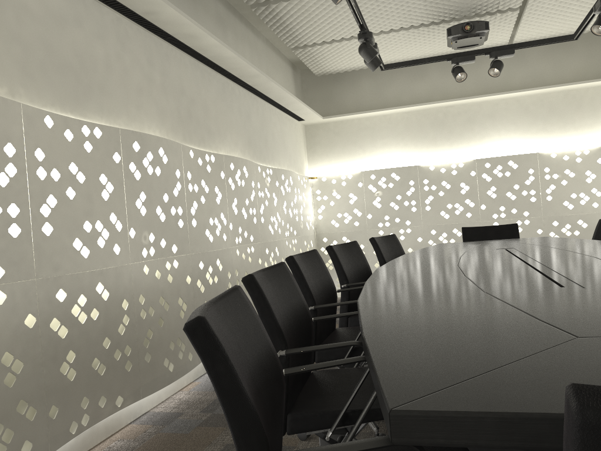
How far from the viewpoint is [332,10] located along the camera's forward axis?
399cm

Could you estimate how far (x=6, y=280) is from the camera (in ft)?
5.93

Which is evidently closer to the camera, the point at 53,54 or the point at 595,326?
the point at 595,326

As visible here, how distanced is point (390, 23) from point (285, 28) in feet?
2.87

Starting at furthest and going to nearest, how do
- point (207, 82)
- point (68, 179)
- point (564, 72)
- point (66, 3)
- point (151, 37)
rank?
point (564, 72) > point (207, 82) > point (151, 37) > point (66, 3) > point (68, 179)

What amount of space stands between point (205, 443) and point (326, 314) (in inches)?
29.4

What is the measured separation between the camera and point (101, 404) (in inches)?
90.8

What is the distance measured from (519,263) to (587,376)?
4.85ft

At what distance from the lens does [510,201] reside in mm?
5359

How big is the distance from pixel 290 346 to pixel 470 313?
0.57m

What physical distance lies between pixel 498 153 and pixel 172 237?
12.8ft

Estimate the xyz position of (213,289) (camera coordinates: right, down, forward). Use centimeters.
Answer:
(-55, 40, 331)

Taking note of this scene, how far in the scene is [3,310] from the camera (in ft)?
5.86

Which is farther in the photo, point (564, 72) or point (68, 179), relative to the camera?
point (564, 72)

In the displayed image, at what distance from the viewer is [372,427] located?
2034mm

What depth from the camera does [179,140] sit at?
10.4 feet

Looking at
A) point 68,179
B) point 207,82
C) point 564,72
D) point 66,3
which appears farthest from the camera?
point 564,72

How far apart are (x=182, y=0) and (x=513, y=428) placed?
3393 mm

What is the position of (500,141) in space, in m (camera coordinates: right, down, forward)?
(2.11, -0.88, 5.49)

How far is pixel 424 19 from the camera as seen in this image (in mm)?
4332

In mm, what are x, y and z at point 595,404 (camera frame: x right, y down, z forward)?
(194, 118, 343)

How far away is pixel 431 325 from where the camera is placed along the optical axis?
3.45ft

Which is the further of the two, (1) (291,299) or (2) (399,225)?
(2) (399,225)
